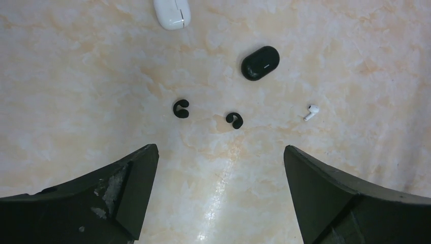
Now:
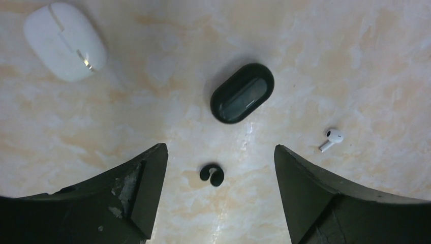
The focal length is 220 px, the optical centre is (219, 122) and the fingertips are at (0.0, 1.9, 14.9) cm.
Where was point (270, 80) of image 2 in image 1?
[278, 55]
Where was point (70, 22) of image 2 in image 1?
out of view
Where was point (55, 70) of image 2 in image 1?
[164, 19]
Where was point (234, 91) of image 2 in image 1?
[258, 57]
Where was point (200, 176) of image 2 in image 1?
[226, 120]
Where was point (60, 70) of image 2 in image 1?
[168, 19]
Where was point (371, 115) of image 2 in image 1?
[333, 101]
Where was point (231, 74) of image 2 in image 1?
[254, 51]
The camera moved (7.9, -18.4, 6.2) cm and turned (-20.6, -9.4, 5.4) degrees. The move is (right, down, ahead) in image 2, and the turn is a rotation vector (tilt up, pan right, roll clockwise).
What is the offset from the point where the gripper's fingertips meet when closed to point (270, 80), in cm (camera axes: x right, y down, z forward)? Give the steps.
Match in image 1: (278, 55)
Lens distortion: small
Without the rotation = (278, 55) rotated by (20.6, 9.4, -5.4) degrees = (324, -66)
Shift in y = -66 - 80 = -146 px
Pixels from centre = -66 - 122 = -188 px
Depth = (focal length · move down - pixels from centre · move ahead) / shift = (220 · (-18.4) - (-188) · 6.2) / (-146) = (-4048 - (-1165.6)) / (-146) = -2882.4 / (-146) = 19.7 cm
Right of the camera = (x - centre x) · depth / focal length = (270 - 219) · 19.7 / 220 = 4.6 cm
Down from the camera = (y - centre y) · depth / focal length = (80 - 122) · 19.7 / 220 = -3.8 cm
From the fingertips = (right, down, depth) - fingertips = (4.6, -3.8, 19.7) - (0.0, 1.9, 14.9) = (4.6, -5.7, 4.8) cm
Is that point where the fingertips would close? no
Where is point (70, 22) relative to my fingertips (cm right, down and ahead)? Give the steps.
Match in image 1: out of view, so can't triangulate
Estimated depth ≈ 15.7 cm
Right of the camera ≈ -10.8 cm
Down from the camera ≈ -7.2 cm
From the fingertips = (right, down, depth) - fingertips = (-10.8, -7.2, 15.7) - (0.0, 1.9, 14.9) = (-10.8, -9.1, 0.8) cm
Is that point where the fingertips would close? no
